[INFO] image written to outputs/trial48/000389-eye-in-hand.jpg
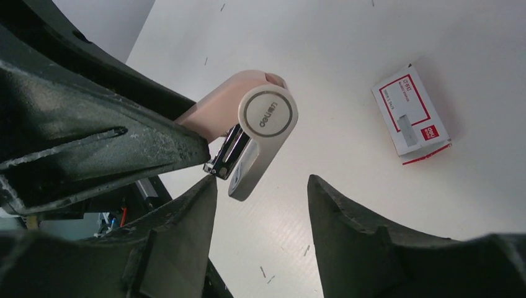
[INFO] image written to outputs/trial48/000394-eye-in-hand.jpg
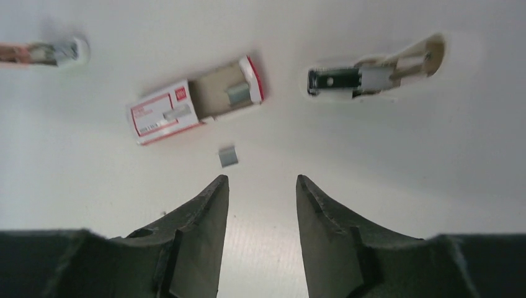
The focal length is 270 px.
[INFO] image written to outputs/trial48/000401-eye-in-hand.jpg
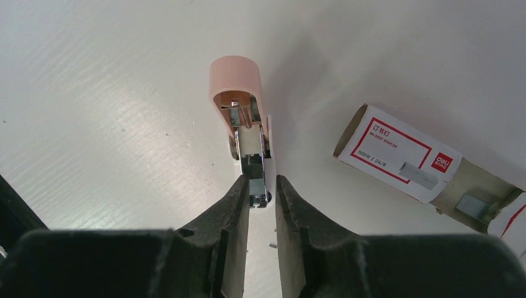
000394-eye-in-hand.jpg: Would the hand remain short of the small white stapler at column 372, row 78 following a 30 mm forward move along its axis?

Yes.

